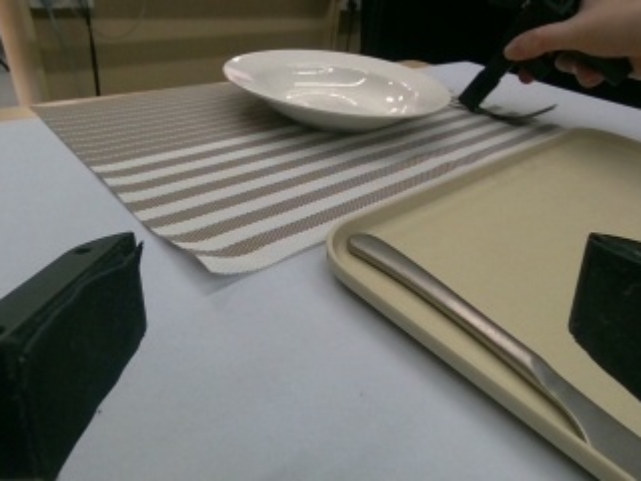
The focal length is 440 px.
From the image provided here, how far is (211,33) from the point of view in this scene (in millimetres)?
1585

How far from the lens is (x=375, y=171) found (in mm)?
331

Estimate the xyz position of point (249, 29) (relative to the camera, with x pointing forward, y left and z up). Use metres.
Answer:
(1.685, 0.279, 0.825)

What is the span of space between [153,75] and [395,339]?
1.571 m

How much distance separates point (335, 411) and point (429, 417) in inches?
1.37

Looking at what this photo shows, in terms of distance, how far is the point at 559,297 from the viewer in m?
0.223

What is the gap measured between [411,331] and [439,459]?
0.166 feet

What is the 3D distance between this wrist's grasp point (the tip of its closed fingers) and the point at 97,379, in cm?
6.4

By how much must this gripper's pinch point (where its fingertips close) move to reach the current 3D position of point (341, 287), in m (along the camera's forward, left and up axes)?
(0.103, -0.003, -0.021)

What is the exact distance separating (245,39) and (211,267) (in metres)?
1.709

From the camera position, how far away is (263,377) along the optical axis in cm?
16.6

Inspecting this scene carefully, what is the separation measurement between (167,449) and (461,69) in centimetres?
68.7

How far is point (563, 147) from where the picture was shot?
414 mm

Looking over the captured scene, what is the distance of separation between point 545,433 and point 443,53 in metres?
1.441

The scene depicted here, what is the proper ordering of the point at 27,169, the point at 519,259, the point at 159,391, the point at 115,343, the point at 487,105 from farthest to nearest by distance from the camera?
the point at 487,105 → the point at 27,169 → the point at 519,259 → the point at 159,391 → the point at 115,343

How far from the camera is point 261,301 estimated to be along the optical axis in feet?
0.657

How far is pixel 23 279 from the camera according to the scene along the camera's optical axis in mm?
192

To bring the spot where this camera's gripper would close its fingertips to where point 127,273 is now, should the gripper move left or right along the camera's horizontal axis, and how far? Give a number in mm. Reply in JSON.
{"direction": "left", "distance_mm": 44}

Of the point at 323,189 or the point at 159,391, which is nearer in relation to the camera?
the point at 159,391

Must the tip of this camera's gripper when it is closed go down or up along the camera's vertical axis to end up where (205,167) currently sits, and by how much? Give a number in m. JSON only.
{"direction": "up", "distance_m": 0.054}

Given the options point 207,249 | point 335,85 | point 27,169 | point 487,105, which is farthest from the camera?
point 487,105

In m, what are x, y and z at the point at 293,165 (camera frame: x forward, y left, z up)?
(0.324, 0.020, 0.056)

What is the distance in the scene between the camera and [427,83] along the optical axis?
439 millimetres

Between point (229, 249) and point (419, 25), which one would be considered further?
point (419, 25)

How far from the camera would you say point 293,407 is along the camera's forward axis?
0.513 ft

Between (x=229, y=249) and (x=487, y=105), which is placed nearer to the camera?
(x=229, y=249)

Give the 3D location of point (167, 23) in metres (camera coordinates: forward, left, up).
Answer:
(1.459, 0.522, 0.739)
